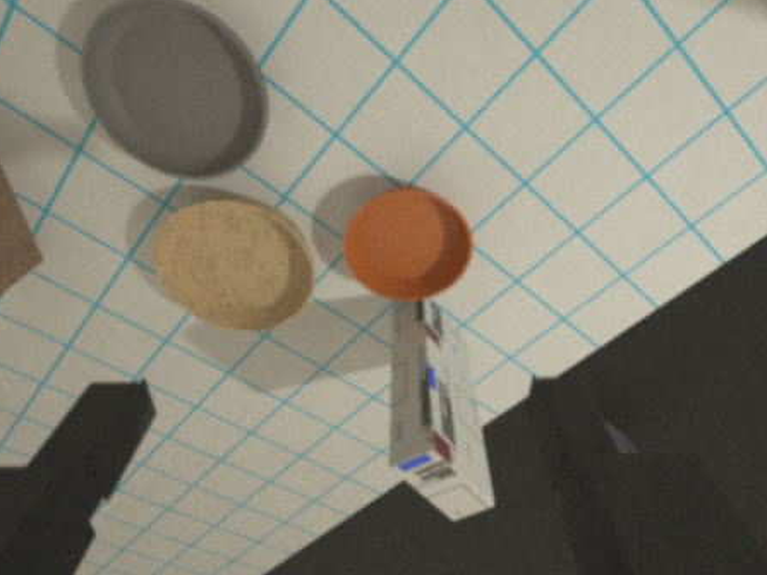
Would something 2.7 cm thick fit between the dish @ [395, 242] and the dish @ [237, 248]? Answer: no
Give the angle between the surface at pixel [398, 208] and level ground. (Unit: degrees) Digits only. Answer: 0
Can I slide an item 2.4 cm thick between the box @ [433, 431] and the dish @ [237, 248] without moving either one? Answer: yes
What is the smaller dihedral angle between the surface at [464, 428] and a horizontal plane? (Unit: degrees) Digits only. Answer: 90
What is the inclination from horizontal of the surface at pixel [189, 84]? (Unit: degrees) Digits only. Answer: 0
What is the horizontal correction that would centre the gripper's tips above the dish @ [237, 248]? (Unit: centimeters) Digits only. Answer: 9.8
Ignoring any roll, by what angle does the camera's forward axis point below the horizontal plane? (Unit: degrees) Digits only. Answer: 53
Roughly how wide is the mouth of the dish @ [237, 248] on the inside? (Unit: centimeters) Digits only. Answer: 8.5
